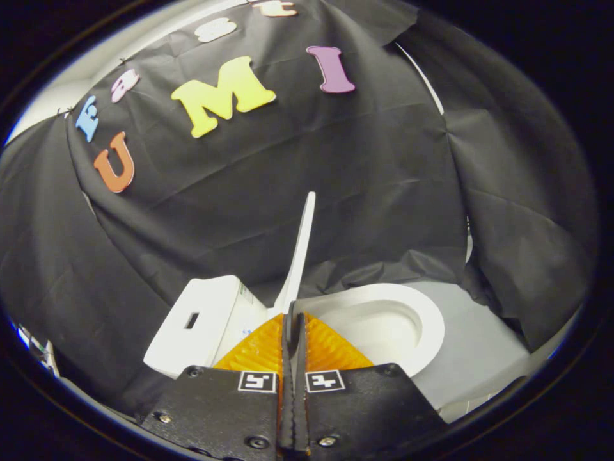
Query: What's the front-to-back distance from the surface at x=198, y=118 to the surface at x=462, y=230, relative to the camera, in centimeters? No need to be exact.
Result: 31 cm
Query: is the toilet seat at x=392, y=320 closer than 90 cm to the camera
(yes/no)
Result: Yes
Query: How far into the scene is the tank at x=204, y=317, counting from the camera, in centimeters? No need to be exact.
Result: 40 cm
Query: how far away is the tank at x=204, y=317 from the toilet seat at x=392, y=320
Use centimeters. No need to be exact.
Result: 46 cm
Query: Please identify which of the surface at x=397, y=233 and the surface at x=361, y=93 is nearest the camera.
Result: The surface at x=361, y=93
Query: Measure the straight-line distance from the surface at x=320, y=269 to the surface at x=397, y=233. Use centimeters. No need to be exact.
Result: 51 cm
